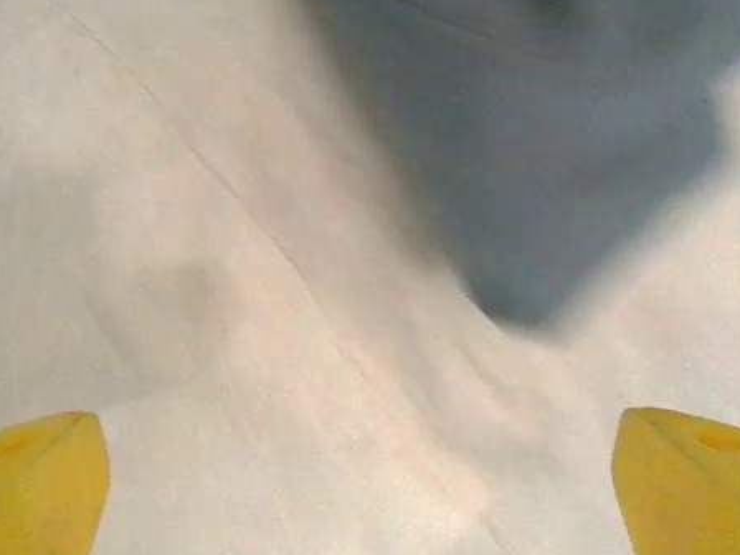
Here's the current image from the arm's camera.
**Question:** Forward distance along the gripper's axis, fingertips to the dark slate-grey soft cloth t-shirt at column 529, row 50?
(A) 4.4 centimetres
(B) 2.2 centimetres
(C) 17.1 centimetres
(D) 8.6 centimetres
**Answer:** C

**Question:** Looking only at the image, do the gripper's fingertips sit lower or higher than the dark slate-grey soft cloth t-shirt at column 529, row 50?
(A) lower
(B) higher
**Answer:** A

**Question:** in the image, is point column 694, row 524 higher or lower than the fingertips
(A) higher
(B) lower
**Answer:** B

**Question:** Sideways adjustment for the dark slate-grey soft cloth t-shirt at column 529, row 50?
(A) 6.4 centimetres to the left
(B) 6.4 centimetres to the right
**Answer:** B

